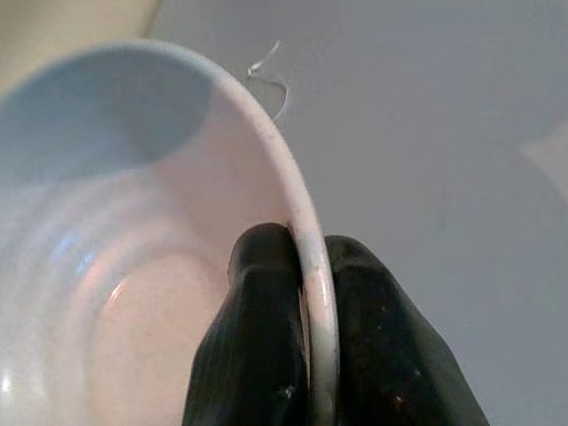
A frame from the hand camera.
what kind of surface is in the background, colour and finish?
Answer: plain, smooth grey surface
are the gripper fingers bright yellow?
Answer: No, the gripper fingers are black.
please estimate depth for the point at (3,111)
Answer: 0.135 metres
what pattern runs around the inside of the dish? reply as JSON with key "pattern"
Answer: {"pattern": "concentric ridges"}
